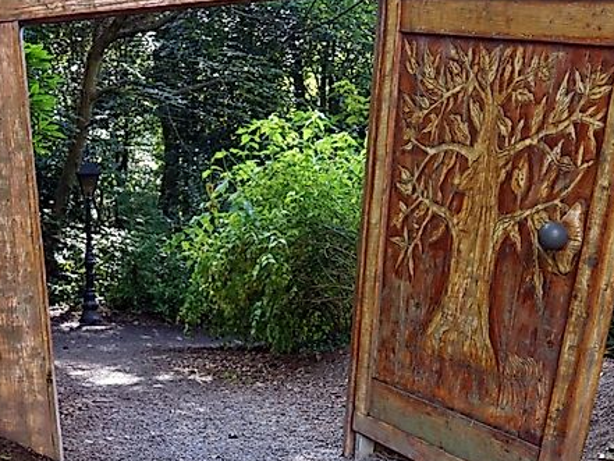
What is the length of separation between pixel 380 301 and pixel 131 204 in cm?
946

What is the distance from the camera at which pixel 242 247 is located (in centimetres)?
740

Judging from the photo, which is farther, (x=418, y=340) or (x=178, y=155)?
(x=178, y=155)

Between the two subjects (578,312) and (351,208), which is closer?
(578,312)

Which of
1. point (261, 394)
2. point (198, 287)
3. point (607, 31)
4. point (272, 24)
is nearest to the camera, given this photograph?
point (607, 31)

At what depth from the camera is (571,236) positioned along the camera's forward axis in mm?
3409

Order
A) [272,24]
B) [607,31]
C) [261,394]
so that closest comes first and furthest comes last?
[607,31] < [261,394] < [272,24]

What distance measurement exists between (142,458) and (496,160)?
2111mm

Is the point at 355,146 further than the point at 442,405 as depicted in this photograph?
Yes

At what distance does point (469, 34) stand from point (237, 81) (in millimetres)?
9087

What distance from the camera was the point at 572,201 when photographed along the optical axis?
3.43 metres

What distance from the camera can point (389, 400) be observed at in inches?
167

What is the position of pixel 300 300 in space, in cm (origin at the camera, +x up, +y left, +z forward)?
(-51, 5, 729)

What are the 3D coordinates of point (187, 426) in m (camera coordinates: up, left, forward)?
(-1.05, 0.64, 5.32)

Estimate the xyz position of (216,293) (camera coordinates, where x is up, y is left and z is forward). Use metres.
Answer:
(-0.48, 0.69, 7.65)

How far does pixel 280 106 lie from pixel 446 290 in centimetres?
944

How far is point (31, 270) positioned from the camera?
417 cm

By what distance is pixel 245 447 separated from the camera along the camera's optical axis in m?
4.85

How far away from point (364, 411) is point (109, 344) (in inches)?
234

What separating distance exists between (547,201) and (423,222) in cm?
65

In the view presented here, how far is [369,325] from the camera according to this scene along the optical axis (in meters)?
4.34

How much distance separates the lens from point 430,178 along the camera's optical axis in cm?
404

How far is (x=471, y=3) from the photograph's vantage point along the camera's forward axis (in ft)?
12.6
